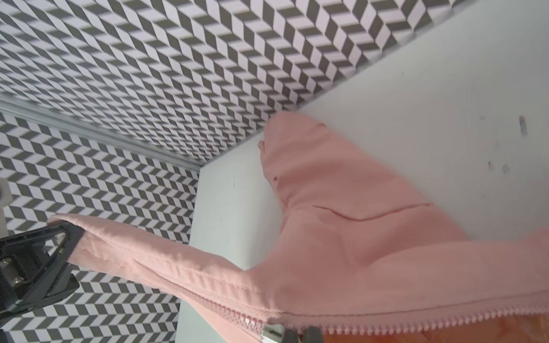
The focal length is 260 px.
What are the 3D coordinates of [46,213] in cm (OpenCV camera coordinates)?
(-55.6, 10.2, 66.2)

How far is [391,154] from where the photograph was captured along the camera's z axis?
1.157ft

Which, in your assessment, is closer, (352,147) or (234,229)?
(352,147)

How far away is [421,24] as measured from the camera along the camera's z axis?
36.5 cm

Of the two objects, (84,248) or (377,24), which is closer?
(84,248)

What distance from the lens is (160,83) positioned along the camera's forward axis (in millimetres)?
555

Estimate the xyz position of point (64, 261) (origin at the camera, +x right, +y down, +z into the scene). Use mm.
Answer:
(-236, 97, 299)

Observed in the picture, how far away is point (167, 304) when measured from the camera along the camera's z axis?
0.80 metres

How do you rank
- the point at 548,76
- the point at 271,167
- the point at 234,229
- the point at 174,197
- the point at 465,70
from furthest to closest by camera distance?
1. the point at 174,197
2. the point at 234,229
3. the point at 271,167
4. the point at 465,70
5. the point at 548,76

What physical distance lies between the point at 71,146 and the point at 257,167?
1.677ft

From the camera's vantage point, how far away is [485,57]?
0.29 m

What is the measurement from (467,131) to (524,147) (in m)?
0.05

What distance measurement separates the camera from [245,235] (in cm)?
58.4

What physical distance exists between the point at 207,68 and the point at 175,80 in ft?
0.27

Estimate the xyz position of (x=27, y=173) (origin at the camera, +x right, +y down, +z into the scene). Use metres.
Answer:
(-0.588, 0.010, 0.658)

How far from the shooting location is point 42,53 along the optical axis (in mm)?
514

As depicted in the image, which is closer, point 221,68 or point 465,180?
point 465,180

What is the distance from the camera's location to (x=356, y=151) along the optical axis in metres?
0.38

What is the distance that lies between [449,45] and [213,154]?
0.66 m

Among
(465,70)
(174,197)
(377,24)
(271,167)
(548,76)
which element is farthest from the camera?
(174,197)

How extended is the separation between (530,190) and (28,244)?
0.52 m

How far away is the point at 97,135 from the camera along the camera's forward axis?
2.512 ft

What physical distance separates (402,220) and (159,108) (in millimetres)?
573
